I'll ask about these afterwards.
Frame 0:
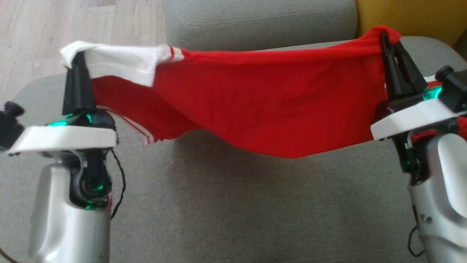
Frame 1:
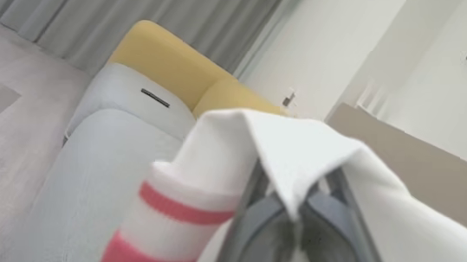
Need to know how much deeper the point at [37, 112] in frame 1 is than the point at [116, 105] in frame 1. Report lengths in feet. 1.6 ft
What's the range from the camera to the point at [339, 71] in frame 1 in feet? 7.2 ft
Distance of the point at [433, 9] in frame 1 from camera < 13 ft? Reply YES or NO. YES
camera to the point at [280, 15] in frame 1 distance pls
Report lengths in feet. 12.0 ft
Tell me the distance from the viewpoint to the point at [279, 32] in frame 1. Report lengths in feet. 11.2 ft
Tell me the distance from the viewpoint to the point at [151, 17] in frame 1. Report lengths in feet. 11.9 ft
